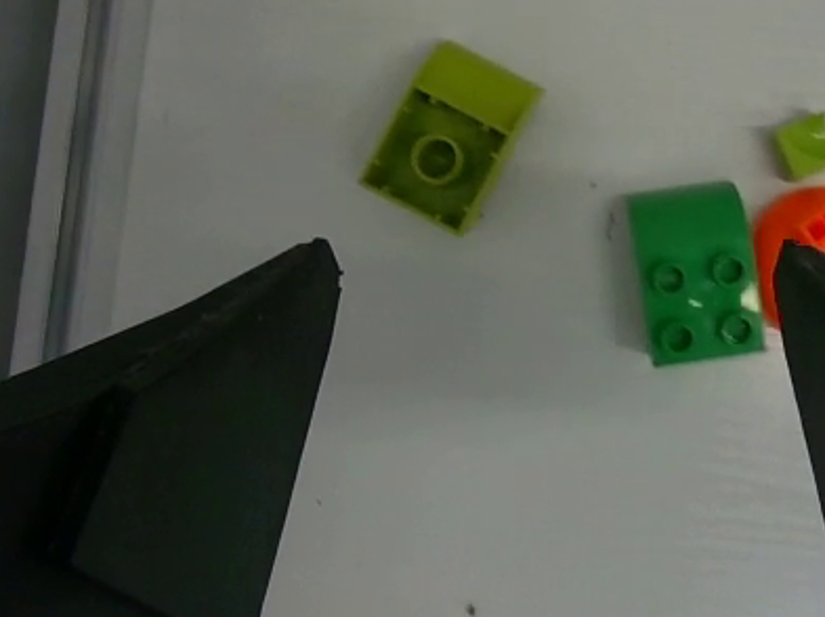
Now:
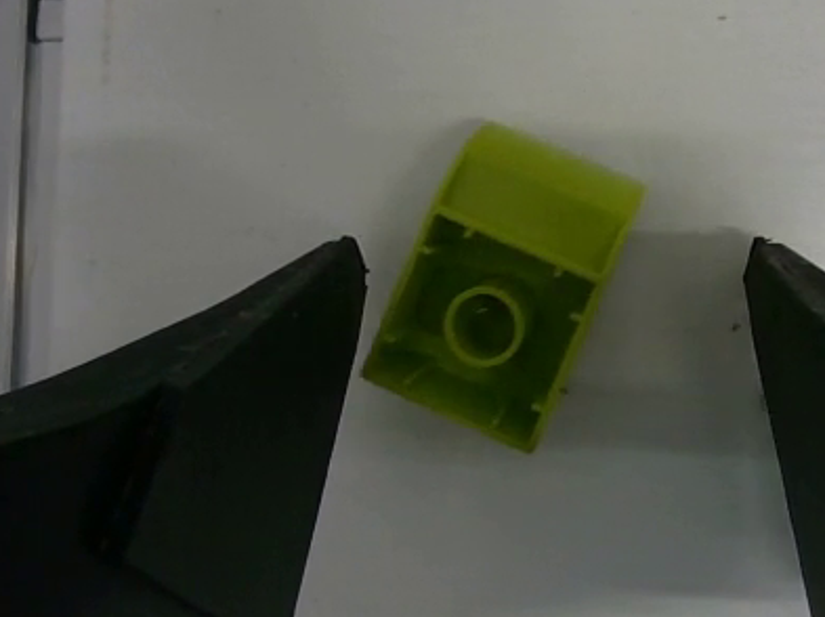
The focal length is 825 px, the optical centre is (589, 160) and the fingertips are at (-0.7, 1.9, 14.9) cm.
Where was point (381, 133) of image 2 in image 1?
[376, 39]
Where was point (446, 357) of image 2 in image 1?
[411, 176]
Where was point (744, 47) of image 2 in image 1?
[614, 8]
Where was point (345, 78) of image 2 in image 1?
[355, 2]
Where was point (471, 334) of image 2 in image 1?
[428, 163]
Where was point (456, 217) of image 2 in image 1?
[425, 90]
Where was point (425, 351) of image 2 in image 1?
[398, 171]
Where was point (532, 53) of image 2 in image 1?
[478, 0]
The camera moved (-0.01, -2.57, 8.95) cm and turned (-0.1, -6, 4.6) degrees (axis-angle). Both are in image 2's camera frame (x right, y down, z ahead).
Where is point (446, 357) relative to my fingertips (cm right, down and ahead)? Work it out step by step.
In image 1: (411, 176)
Lens distortion: small
Without the rotation = (411, 176) rotated by (0.1, 6, -4.6) degrees = (501, 185)
Parallax in y = 185 − 357 = -172 px
Pixels from centre = 185 − 160 = 25 px
Depth = (focal length × move down − pixels from centre × move ahead) / parallax = (825 × (-2.57) − 25 × 8.95) / (-172) = (-2120.25 − 223.75) / (-172) = -2344 / (-172) = 13.6 cm
Right of the camera = (x − centre x) × depth / focal length = (446 − 589) × 13.6 / 825 = -2.4 cm
Down from the camera = (y − centre y) × depth / focal length = (357 − 160) × 13.6 / 825 = 3.2 cm
From the fingertips = (right, down, depth) − fingertips = (-2.4, 3.2, 13.6) − (-0.7, 1.9, 14.9) = (-1.7, 1.3, -1.3) cm
Between the fingers? yes
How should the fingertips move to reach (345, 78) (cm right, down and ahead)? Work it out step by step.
In image 1: (355, 2)
Lens distortion: small
Without the rotation = (355, 2) rotated by (0.1, 6, -4.6) degrees = (434, 20)
Parallax in x = 434 − 345 = 89 px
Pixels from centre = 434 − 589 = -155 px
Depth = (focal length × move right − pixels from centre × move ahead) / parallax = (825 × (-0.01) − (-155) × 8.95) / 89 = (-8.25 − (-1387.25)) / 89 = 1379 / 89 = 15.5 cm
Right of the camera = (x − centre x) × depth / focal length = (345 − 589) × 15.5 / 825 = -4.6 cm
Down from the camera = (y − centre y) × depth / focal length = (78 − 160) × 15.5 / 825 = -1.5 cm
From the fingertips = (right, down, depth) − fingertips = (-4.6, -1.5, 15.5) − (-0.7, 1.9, 14.9) = (-3.9, -3.4, 0.6) cm
Between the fingers? no
